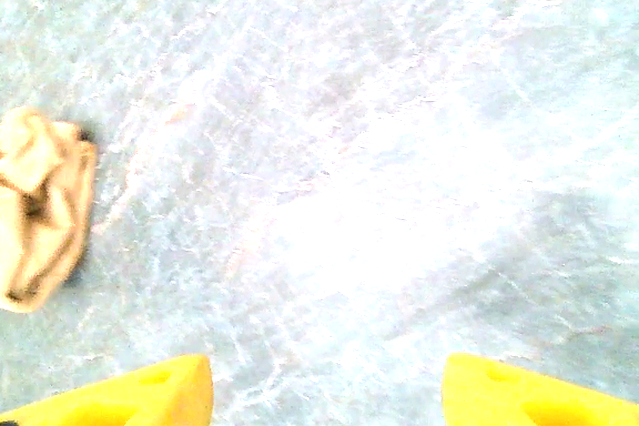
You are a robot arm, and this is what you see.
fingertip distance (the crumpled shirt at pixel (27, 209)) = 30.2 cm
